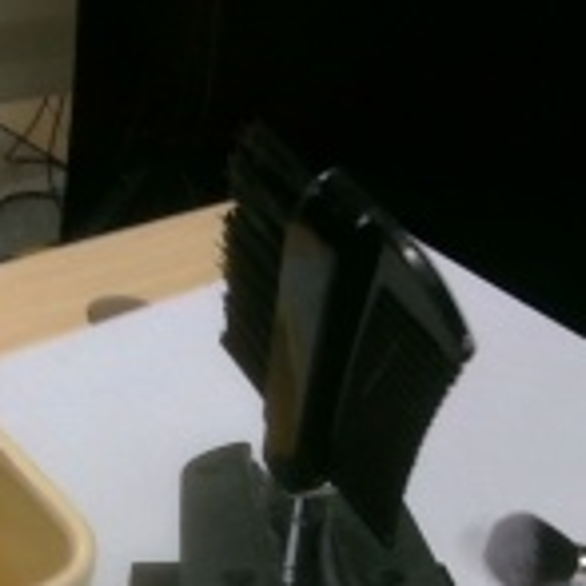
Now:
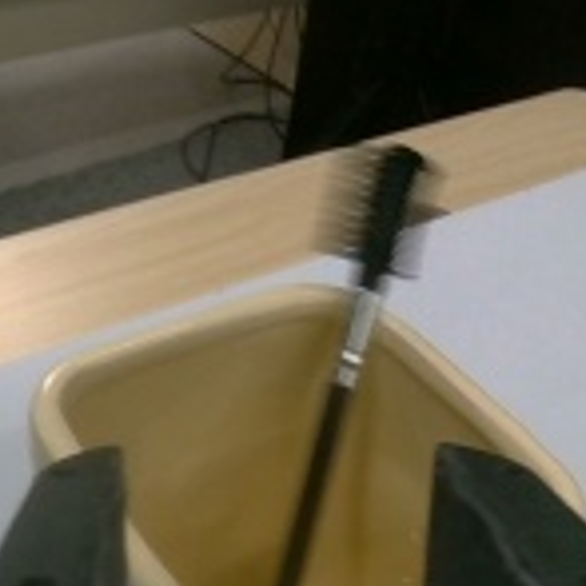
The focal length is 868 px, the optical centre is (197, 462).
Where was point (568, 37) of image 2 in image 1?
[301, 135]
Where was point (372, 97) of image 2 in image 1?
[140, 181]
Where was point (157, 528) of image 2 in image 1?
out of view
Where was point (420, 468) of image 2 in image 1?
[14, 530]
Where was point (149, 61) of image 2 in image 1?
out of view
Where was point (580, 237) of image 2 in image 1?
hidden
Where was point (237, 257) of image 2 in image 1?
out of view
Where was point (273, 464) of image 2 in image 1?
out of view
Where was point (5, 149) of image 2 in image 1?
out of view
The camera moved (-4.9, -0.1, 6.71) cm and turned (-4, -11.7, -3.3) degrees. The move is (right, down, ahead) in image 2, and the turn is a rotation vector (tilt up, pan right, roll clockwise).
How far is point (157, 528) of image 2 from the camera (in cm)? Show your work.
Same point in image 1: out of view, so can't triangulate
Depth ≈ 20.8 cm
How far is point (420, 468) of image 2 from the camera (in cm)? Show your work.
Same point in image 1: (14, 530)
Lens distortion: small
With the camera's turn undone = (14, 530) rotated by (4, 11.7, 3.3) degrees = (192, 463)
Shift in x = 192 - 420 = -228 px
Pixels from centre = 192 - 197 = -5 px
Depth = (focal length · move right - pixels from centre · move ahead) / shift = (868 · (-4.9) - (-5) · 6.71) / (-228) = (-4253.2 - (-33.55)) / (-228) = -4219.65 / (-228) = 18.5 cm
